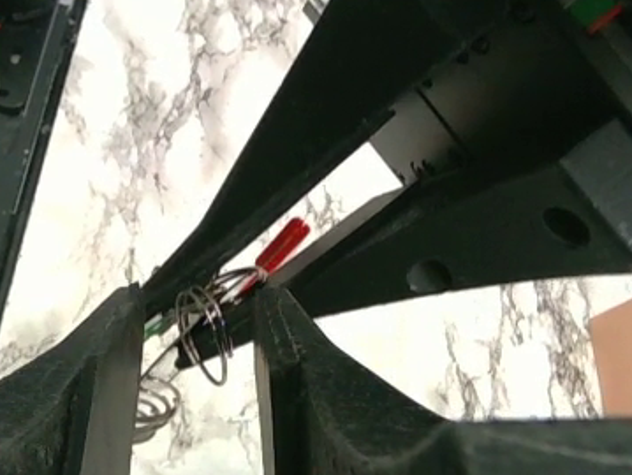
(1) distance from camera to pixel (x=333, y=94) in millimetres?
Solution: 123
(2) For this image, determine the depth of pixel (x=587, y=125). (in millimetres)
Solution: 109
(3) what depth is pixel (x=141, y=264) at
(in millimetres)
Solution: 425
(4) Please report the distance between the lens and pixel (x=80, y=428). (in millimetres)
Solution: 81
(5) How far off is pixel (x=108, y=349) from whoever took this picture in millimetres?
Solution: 102
(6) depth check: pixel (x=365, y=394) beyond pixel (x=198, y=358)? True or false?
Solution: False
